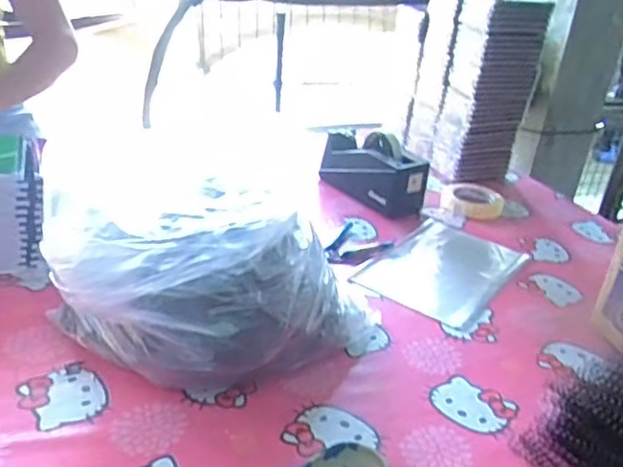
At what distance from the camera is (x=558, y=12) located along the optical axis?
207.1cm

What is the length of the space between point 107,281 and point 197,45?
1.42m

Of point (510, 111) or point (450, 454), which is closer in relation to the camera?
point (450, 454)

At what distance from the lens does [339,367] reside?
682 mm

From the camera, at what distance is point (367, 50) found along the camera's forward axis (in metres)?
2.10

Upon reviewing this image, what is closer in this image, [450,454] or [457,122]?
[450,454]

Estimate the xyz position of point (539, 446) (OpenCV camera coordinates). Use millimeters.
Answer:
(216, 202, 580)

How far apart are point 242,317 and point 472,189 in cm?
72.2

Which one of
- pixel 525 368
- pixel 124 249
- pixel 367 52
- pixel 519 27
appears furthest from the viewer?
pixel 367 52

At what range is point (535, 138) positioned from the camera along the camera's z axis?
2.27 metres

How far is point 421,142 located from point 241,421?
0.86 metres

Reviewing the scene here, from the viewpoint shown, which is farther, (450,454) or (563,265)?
(563,265)

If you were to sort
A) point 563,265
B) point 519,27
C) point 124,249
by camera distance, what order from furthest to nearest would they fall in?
1. point 519,27
2. point 563,265
3. point 124,249

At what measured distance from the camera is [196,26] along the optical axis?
5.968 ft

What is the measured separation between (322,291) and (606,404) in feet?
0.96

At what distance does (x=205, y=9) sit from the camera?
73.44 inches

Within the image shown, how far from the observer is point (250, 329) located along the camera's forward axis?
0.57 meters

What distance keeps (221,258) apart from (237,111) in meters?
1.51

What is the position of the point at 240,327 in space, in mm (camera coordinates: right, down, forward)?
(-65, 87, 567)

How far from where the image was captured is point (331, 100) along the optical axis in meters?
2.08

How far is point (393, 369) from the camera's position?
68.2 cm

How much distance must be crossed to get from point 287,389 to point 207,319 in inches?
5.37

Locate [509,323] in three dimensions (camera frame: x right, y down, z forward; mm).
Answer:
(252, 115, 778)
